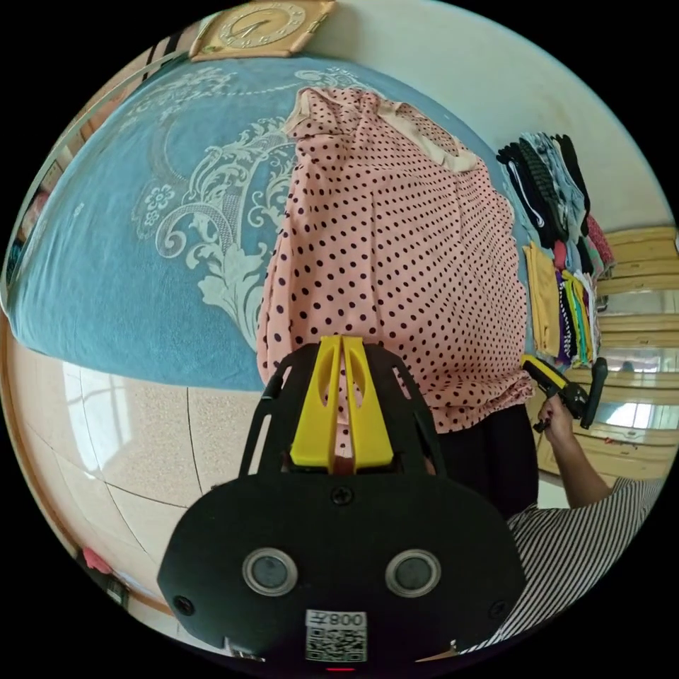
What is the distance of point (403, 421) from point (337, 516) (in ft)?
0.143

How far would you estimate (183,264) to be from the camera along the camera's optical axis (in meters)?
0.164

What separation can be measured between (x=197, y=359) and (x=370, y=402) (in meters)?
0.191

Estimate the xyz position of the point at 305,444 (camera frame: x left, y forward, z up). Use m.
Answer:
(0.013, 0.065, -0.035)

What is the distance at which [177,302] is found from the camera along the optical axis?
16.4cm

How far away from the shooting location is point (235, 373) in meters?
0.196

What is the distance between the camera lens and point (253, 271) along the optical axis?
0.634 ft

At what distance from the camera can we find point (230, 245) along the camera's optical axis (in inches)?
7.19

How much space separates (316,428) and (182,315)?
194 millimetres

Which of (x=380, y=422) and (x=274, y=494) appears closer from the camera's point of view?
(x=274, y=494)

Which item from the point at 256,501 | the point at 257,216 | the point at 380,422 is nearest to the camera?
the point at 256,501

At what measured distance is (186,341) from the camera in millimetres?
170

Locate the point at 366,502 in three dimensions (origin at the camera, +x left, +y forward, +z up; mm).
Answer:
(-7, 45, -44)

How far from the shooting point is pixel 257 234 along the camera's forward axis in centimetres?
19.3

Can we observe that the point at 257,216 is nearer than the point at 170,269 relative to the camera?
No

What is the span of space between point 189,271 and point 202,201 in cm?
9.5

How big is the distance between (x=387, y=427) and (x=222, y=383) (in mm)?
196

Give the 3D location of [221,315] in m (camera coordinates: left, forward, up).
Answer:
(0.124, 0.182, 0.031)

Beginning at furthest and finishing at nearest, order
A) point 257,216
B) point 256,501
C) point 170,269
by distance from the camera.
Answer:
point 257,216, point 170,269, point 256,501

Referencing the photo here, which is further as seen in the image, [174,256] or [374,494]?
[174,256]

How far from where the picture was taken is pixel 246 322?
191 mm

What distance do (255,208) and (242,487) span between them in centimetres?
26.2

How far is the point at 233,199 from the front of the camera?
18.1cm
